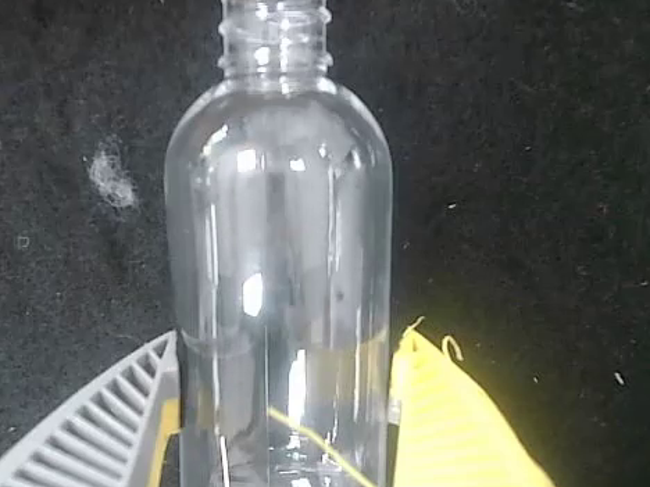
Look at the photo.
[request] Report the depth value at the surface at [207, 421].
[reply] 11.6 cm
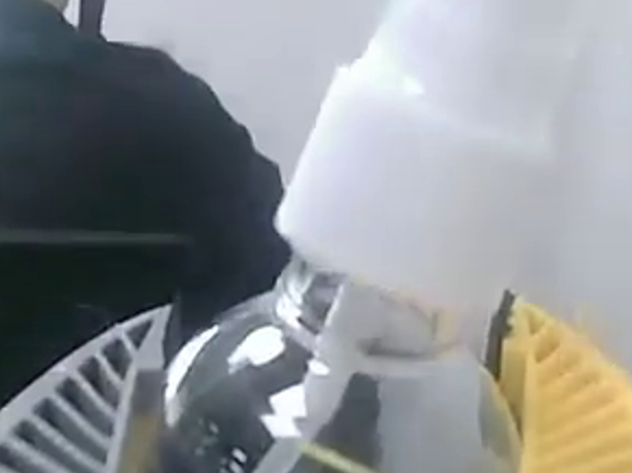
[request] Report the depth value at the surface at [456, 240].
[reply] 9.8 cm
